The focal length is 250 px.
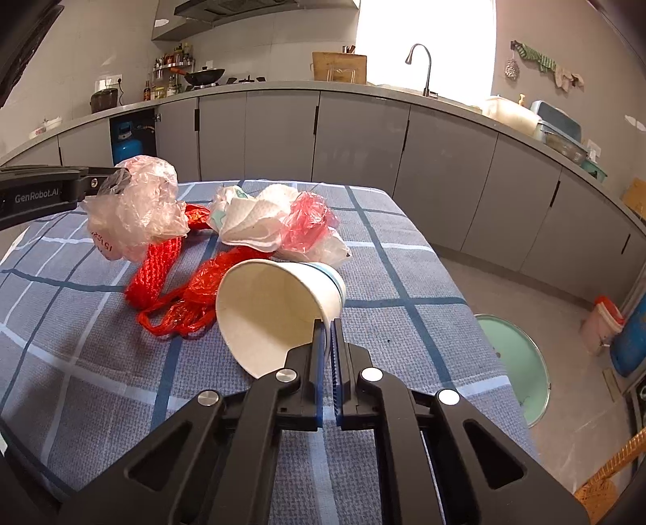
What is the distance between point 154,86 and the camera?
1.40m

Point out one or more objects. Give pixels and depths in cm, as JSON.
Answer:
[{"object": "white paper cup", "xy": [274, 306], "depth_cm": 15.8}, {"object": "round green stool", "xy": [516, 363], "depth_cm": 33.6}, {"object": "bag", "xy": [137, 210], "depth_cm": 12.6}, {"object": "crumpled paper towel", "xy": [254, 222], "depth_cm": 18.5}]

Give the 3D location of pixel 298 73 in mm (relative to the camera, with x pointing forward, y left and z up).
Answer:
(1387, 183, 1370)

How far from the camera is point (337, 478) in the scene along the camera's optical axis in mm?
104

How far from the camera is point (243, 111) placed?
113.7 centimetres

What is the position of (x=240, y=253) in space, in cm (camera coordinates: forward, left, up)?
(21.2, 7.4, 1.0)

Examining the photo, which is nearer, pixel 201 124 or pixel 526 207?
pixel 526 207

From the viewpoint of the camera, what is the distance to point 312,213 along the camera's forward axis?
197 mm

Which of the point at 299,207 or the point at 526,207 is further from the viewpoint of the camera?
the point at 526,207

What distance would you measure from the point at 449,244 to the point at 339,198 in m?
0.97

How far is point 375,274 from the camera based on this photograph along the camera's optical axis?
0.27 meters

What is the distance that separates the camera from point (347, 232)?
0.34 meters

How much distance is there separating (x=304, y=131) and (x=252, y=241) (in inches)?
44.38

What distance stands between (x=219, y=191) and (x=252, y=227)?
0.350 ft

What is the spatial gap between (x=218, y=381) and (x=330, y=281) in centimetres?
10.6

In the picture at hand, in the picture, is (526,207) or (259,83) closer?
(526,207)

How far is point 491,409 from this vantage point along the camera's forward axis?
137mm

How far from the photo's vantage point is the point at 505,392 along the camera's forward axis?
5.80 inches
